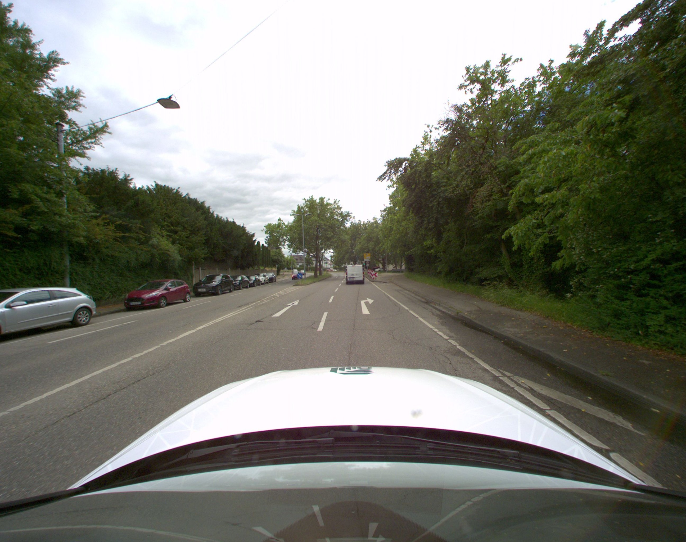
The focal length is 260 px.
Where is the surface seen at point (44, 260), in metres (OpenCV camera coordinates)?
(-12.37, -0.36, 10.45)

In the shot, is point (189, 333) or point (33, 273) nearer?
point (189, 333)

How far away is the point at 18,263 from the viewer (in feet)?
32.1

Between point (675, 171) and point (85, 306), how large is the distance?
15.6 meters

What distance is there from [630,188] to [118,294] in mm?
21874

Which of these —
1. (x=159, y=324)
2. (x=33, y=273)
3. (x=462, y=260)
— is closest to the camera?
(x=159, y=324)

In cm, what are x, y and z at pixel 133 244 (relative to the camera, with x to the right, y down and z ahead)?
(-1295, -148, 1554)

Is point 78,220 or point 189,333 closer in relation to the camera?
point 189,333

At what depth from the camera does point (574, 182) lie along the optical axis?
5.36m

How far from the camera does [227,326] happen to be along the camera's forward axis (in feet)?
24.5

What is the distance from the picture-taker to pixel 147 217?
643 inches

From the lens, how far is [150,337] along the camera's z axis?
255 inches

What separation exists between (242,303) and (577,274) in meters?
13.1

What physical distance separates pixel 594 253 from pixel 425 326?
4.23m

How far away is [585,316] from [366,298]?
8721 mm

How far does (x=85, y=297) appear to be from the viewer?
30.1 ft

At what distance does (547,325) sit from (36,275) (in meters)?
18.1

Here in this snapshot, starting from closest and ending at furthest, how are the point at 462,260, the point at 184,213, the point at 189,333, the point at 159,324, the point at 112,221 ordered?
the point at 189,333 → the point at 159,324 → the point at 112,221 → the point at 462,260 → the point at 184,213

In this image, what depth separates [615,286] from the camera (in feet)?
18.4

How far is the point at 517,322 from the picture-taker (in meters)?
6.73

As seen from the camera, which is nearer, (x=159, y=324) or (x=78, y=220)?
(x=159, y=324)

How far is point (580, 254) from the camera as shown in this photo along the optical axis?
22.9 ft

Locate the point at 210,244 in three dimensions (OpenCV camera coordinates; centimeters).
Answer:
(-1419, -256, 2660)
